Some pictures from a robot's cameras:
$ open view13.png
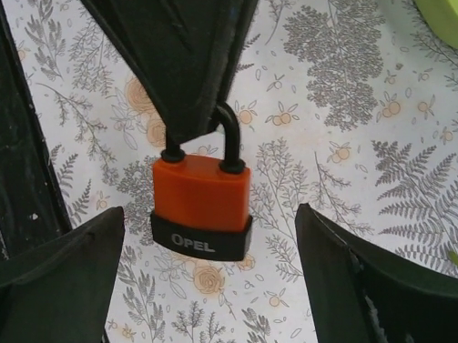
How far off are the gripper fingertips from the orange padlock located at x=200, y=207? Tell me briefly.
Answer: About 0.6 cm.
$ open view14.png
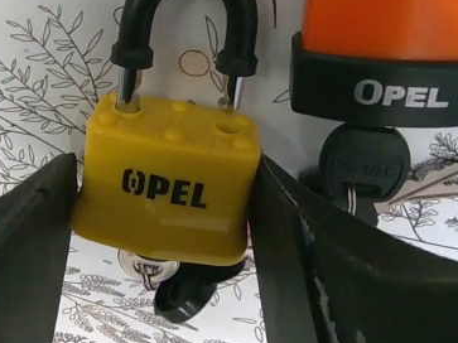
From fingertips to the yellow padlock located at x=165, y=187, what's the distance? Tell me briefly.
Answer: Roughly 2.6 cm.
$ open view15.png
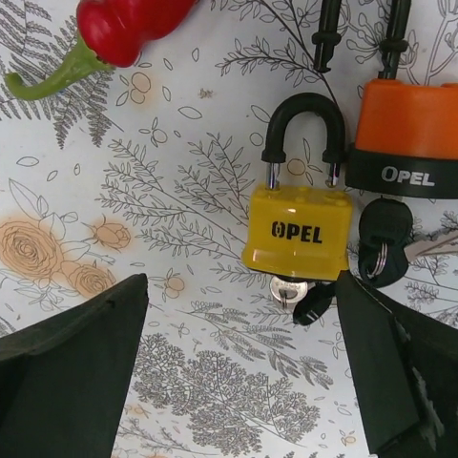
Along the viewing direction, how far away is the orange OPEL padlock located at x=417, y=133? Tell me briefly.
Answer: About 13.9 cm from the camera.
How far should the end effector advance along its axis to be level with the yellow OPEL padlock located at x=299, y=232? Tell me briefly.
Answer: Looks like 2.2 cm.
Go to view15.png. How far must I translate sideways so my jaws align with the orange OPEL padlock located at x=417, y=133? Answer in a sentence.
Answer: It's 6.5 cm right.
